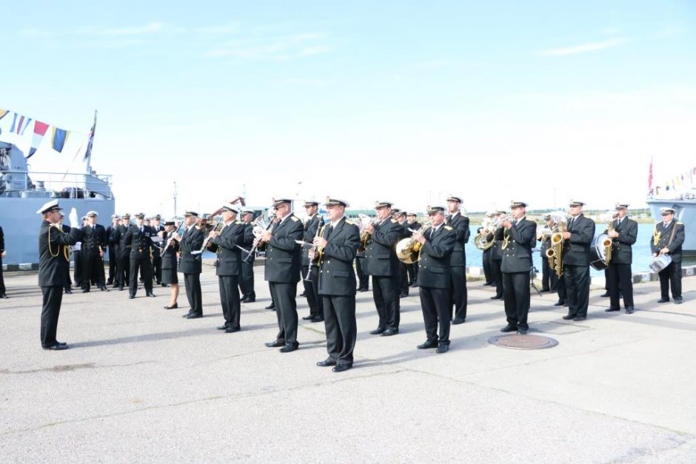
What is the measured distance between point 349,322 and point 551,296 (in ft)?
24.5

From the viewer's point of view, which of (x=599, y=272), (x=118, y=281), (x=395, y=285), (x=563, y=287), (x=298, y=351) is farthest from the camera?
(x=599, y=272)

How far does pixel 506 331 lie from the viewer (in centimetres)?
859

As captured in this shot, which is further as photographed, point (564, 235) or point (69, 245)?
point (564, 235)

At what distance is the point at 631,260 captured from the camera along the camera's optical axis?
10562 millimetres

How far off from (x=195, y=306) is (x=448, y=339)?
4.94m

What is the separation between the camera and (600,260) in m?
10.5

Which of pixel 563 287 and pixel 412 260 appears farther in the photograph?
pixel 563 287

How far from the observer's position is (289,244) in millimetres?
7367

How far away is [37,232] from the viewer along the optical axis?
2159 cm

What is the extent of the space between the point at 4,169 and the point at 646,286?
925 inches

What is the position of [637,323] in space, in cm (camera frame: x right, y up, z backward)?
(440, -140, -901)

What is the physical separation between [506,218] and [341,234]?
3.28 meters

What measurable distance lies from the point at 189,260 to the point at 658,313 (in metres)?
8.09

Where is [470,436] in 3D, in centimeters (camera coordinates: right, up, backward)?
(90, -151, -436)

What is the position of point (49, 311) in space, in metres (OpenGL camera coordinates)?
(-3.95, -1.05, -7.83)

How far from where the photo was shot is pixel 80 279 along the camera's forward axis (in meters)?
15.0

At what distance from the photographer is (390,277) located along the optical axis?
8.95 metres

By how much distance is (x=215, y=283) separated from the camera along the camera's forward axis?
16.1 m

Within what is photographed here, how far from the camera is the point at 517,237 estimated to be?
28.0 ft

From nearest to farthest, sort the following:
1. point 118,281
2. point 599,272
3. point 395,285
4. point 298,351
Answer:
point 298,351 → point 395,285 → point 118,281 → point 599,272

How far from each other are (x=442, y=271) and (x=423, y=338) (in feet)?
4.15

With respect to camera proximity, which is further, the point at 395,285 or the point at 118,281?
the point at 118,281
